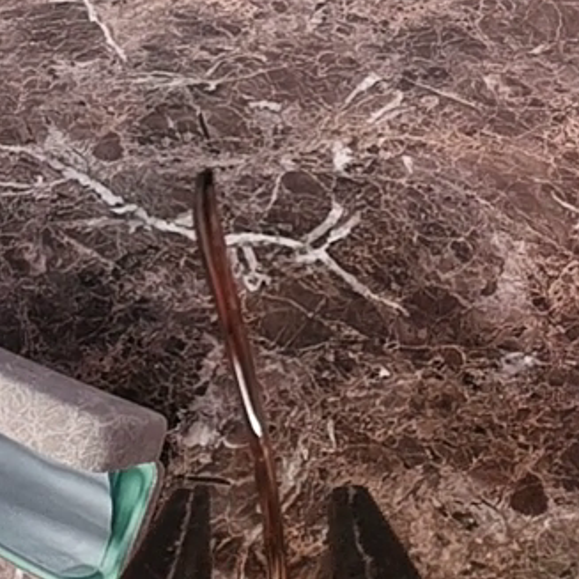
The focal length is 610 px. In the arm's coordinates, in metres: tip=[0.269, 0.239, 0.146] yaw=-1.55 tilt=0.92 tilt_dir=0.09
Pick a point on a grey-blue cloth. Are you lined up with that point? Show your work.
Grey-blue cloth: pixel (41, 509)
Spot straight below the gripper: (305, 499)
Error right in the picture ≈ -0.108 m
Error up in the picture ≈ -0.009 m
Picture right, in the arm's axes = (cos(yaw), sin(yaw)) = (cos(-1.55), sin(-1.55)) = (0.021, -1.000)
Picture up, in the arm's axes = (-sin(yaw), cos(yaw)) = (1.000, 0.021)
Move = error right × picture right + error up × picture up = -0.108 × (0.021, -1.000) + (-0.009) × (1.000, 0.021) = (-0.011, 0.108) m
New position = tip + move = (0.269, 0.239) + (-0.011, 0.108) = (0.258, 0.347) m
Distance to move = √((-0.011)² + 0.108²) = 0.109 m
Lined up (within 0.02 m)? 0.109 ≥ 0.02, so no
